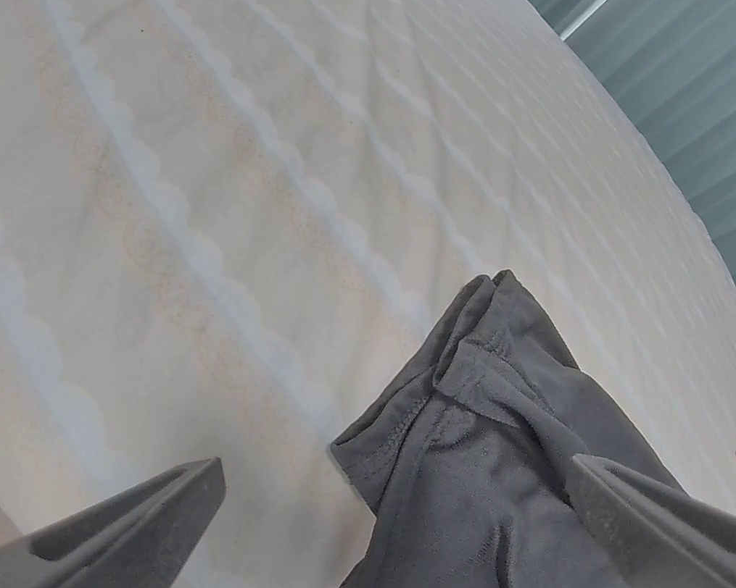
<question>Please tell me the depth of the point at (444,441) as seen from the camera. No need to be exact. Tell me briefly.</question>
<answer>Estimated at 16 centimetres.</answer>
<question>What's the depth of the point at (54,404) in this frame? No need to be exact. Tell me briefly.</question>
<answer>It's 11 centimetres away.</answer>
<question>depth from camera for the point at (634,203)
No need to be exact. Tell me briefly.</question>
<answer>I'd say 55 centimetres.</answer>
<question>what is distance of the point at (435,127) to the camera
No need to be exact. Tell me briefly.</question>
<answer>Somewhere near 30 centimetres.</answer>
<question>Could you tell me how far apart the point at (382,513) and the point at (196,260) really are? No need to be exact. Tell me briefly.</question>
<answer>About 13 centimetres.</answer>
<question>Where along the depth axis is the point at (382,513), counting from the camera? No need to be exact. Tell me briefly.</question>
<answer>It's about 14 centimetres away.</answer>
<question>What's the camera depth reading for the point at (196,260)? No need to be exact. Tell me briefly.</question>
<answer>16 centimetres or so.</answer>
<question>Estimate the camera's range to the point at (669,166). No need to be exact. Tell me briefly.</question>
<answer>Around 119 centimetres.</answer>
